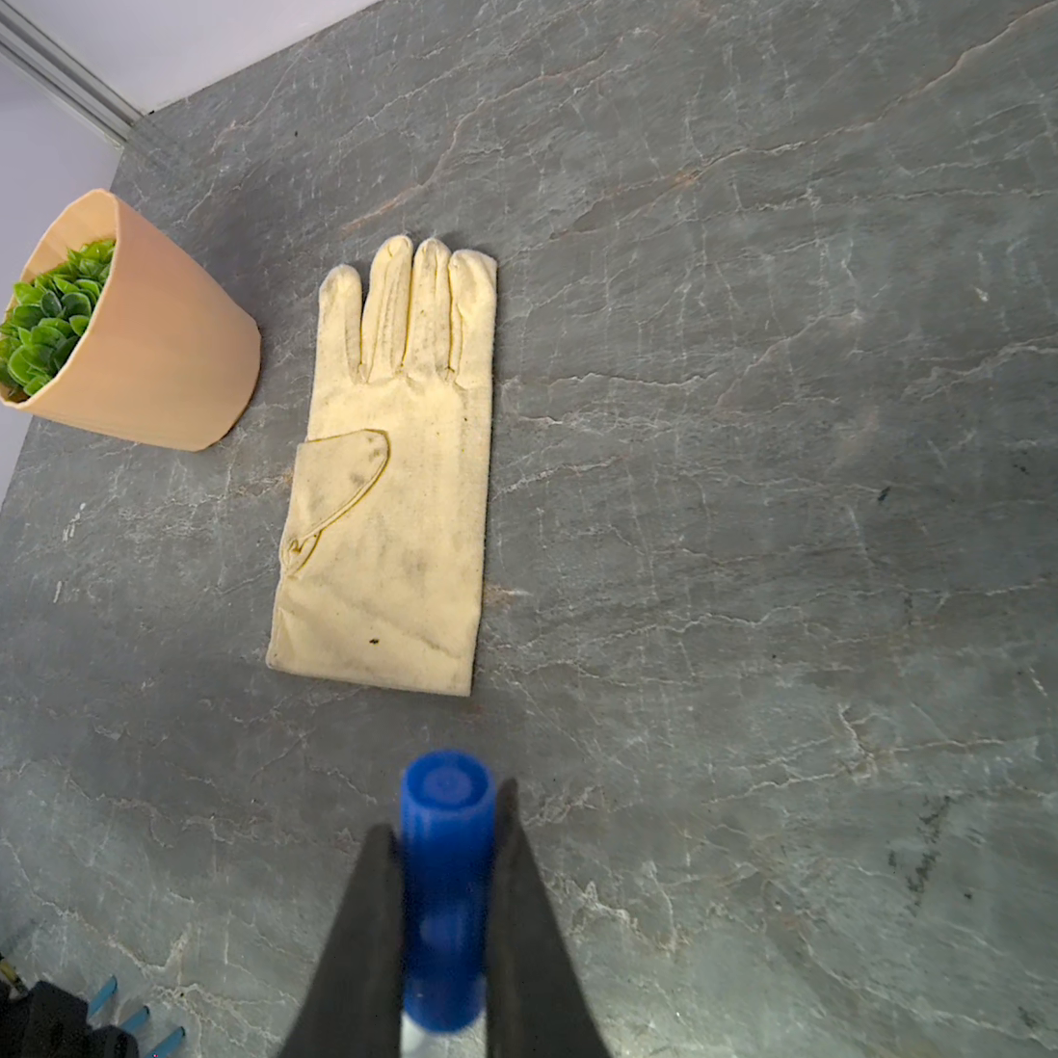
Q: Which vertical rule-of-thirds line is the plant pot at (154, 381) nearer to: right or left?
A: left
Q: Someone ordered these by distance from the lens, farthest first: the blue pen cap at (450, 794), then the cream glove. Is that wrong or correct?
A: wrong
Q: Leaving out the nearer of the blue pen cap at (450, 794) and the cream glove to the camera, is the blue pen cap at (450, 794) the one left?
A: no
Q: With a dark bar growing down from the image's top, would the cream glove stay uncovered longer than the blue pen cap at (450, 794)?
A: no
